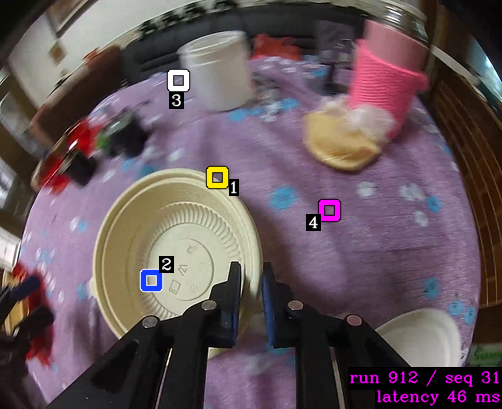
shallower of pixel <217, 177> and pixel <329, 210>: pixel <329, 210>
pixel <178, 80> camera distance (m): 0.316
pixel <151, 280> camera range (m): 0.156
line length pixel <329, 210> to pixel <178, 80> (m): 0.390
